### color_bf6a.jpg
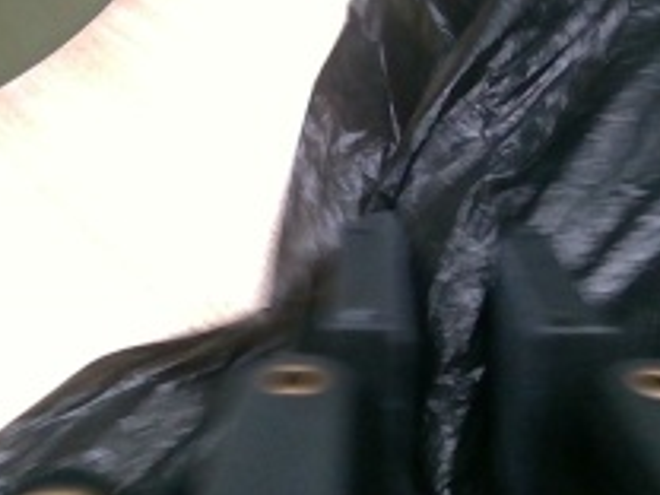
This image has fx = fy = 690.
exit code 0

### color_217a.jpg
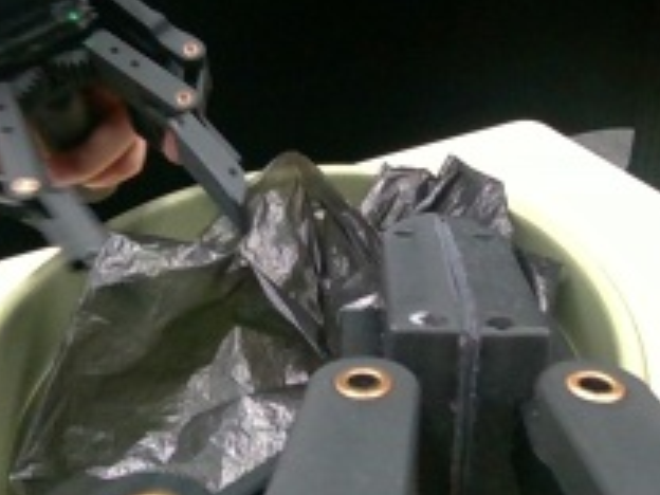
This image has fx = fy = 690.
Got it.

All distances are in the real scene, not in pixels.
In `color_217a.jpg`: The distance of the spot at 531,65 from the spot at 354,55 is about 44.5 centimeters.
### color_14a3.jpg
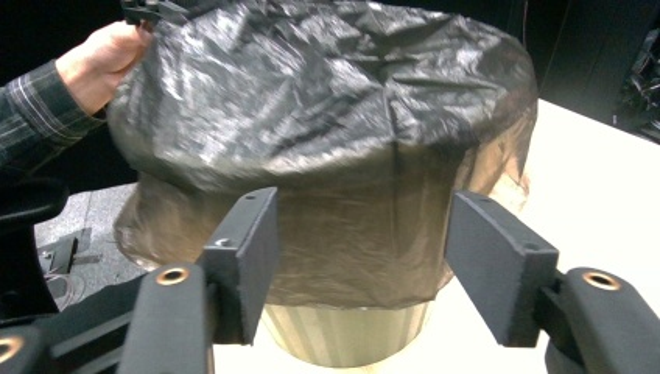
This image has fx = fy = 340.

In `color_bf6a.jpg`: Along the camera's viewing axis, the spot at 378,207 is 9.8 centimeters out.
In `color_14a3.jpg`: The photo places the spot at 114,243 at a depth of 133.3 centimeters.
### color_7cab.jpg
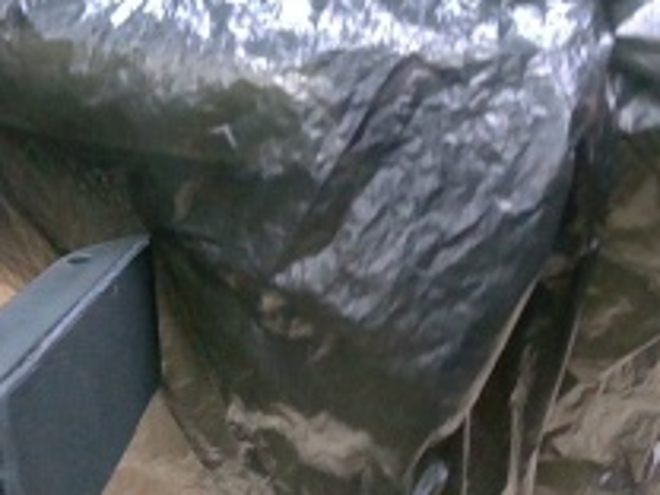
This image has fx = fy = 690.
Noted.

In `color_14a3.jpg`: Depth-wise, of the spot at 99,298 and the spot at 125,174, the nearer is the spot at 99,298.
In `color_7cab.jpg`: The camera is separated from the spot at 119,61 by 8.2 centimeters.
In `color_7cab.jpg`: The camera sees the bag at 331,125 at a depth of 7.7 centimeters.
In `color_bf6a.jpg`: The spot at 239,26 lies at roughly 15.2 centimeters from the camera.
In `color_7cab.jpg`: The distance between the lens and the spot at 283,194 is 8.1 centimeters.
